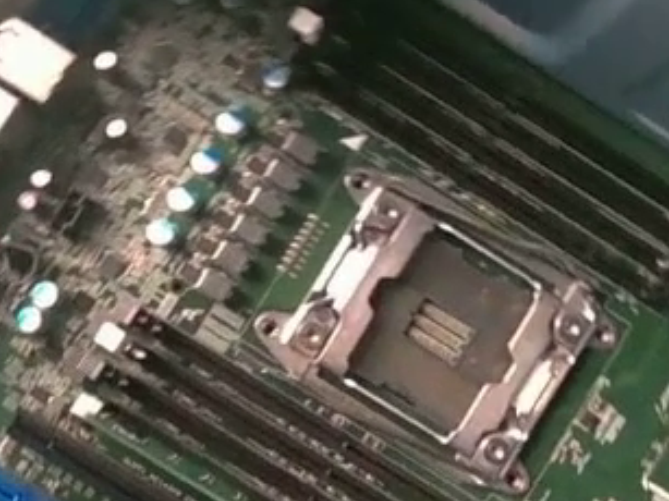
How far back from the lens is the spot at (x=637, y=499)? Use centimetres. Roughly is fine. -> 28cm
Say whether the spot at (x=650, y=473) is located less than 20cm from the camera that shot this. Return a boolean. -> false
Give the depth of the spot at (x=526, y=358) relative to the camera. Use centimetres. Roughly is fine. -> 28cm
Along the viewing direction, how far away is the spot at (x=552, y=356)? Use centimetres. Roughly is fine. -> 28cm
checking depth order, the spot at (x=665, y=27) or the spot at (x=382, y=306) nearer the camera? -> the spot at (x=665, y=27)
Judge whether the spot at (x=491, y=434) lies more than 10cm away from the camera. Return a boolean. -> true
